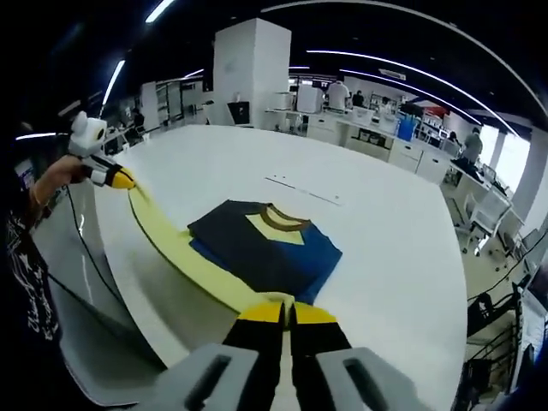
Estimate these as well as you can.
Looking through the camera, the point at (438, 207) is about 1.9 feet away.
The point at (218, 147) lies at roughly 3.0 feet from the camera.
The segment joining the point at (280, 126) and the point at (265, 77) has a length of 3.2 feet.
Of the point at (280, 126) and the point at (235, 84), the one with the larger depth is the point at (280, 126).
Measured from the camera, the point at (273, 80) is 8.2 feet away.
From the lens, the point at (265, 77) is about 7.6 feet away.
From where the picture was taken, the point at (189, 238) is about 1.3 feet away.
